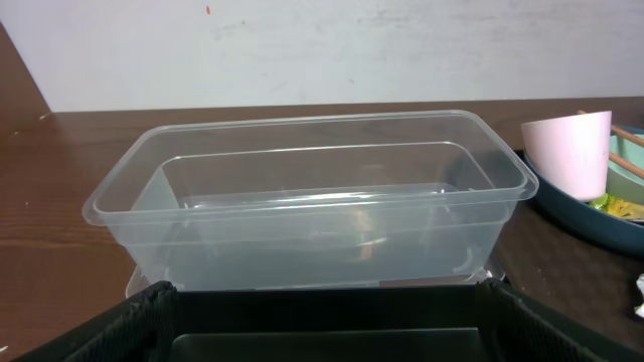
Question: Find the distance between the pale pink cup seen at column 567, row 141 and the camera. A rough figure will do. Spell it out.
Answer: Thirty-one centimetres

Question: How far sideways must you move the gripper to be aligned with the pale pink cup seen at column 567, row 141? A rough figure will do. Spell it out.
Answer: Right: twenty-three centimetres

